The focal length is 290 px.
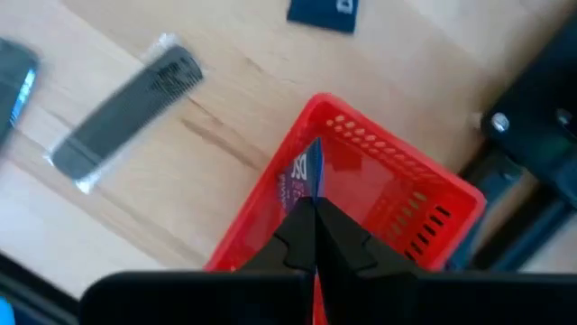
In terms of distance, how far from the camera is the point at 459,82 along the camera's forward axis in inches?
8.02

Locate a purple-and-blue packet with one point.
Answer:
[306,171]

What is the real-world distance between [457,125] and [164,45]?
21.3 cm

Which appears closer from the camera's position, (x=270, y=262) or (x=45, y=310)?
(x=270, y=262)

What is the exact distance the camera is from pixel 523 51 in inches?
7.87

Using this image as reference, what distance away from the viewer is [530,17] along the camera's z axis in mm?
196

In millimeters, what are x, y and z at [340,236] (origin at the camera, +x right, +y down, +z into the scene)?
(14, 19, 75)

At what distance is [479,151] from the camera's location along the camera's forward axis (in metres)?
0.212

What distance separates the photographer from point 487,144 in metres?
0.207

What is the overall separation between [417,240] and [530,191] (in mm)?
102

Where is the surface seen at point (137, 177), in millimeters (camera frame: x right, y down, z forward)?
(-110, 12, 216)

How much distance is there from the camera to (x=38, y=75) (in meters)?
0.203

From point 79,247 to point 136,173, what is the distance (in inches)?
3.04

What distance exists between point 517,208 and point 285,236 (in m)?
0.225

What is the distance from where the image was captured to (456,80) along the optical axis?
204 millimetres

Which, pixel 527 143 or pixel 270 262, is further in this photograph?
pixel 527 143

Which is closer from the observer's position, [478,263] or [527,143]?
[527,143]

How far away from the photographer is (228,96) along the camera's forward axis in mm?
206

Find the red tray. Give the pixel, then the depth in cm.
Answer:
(410,203), 21.1 cm
